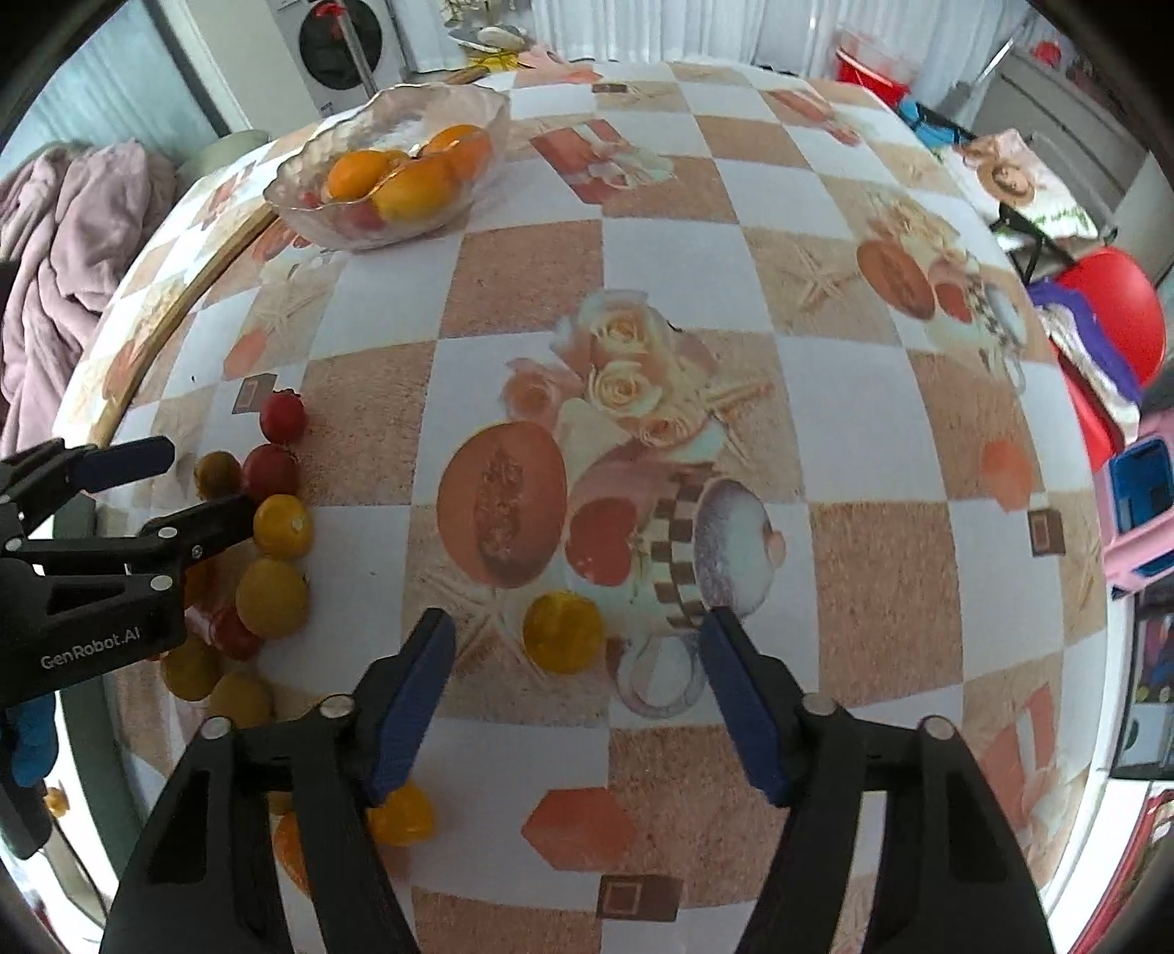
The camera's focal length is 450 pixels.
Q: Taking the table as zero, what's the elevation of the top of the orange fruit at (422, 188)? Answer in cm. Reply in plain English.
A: Its top is 3.9 centimeters up.
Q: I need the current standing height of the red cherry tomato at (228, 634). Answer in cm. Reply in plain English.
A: It's 1.7 centimeters tall.
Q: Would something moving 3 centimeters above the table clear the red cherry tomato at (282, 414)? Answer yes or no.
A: yes
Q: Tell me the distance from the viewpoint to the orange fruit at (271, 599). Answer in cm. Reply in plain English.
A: Roughly 11.5 centimeters from the viewpoint.
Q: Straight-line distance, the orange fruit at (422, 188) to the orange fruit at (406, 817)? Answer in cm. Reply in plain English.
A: I get 23.0 centimeters.
